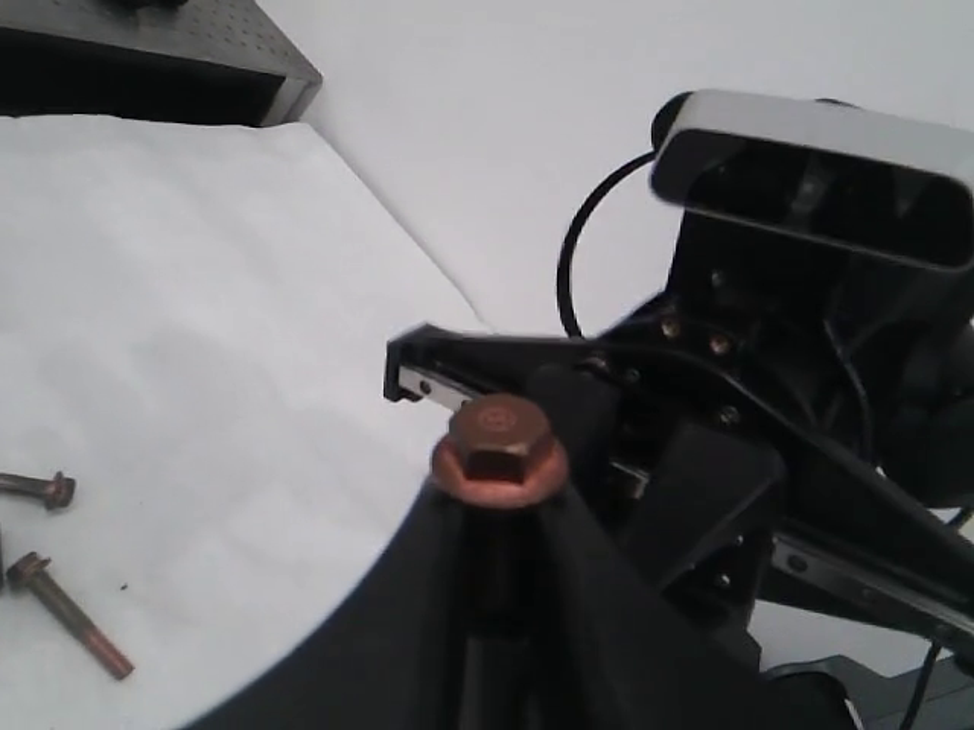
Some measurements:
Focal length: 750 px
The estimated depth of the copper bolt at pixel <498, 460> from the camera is ten centimetres.
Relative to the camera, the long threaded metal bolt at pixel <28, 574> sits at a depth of thirty-six centimetres.
